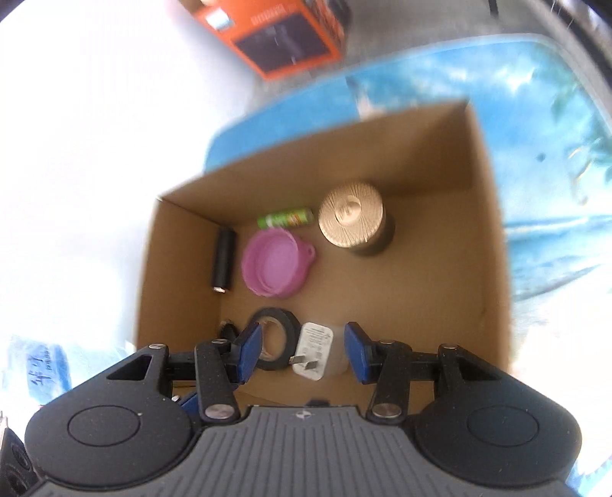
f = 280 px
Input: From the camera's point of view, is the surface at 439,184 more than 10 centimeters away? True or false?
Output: True
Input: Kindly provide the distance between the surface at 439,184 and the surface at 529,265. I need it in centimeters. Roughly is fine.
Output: 10 centimeters
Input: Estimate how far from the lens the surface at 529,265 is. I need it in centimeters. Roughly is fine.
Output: 17 centimeters
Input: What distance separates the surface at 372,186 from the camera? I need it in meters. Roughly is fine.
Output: 0.24 meters
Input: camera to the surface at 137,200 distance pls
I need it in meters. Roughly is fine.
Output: 0.78 meters
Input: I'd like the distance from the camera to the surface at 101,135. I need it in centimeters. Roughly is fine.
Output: 64 centimeters
